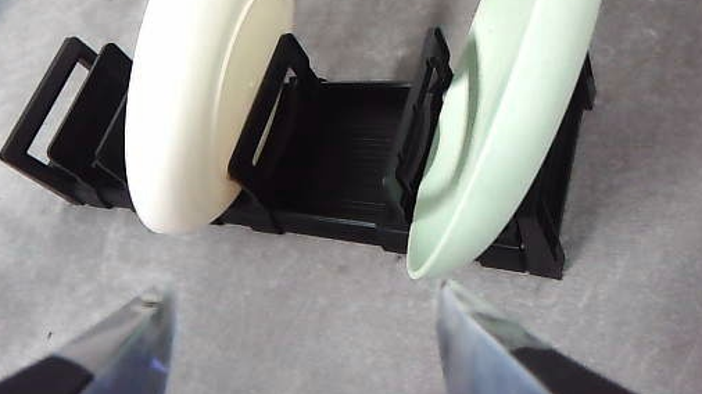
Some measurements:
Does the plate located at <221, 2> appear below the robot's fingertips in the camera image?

no

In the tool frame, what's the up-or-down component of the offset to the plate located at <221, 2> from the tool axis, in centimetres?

up: 4.2 centimeters

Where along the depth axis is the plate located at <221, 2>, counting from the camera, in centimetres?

29.7 centimeters

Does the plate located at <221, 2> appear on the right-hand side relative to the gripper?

no

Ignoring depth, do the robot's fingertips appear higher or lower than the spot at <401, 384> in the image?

higher

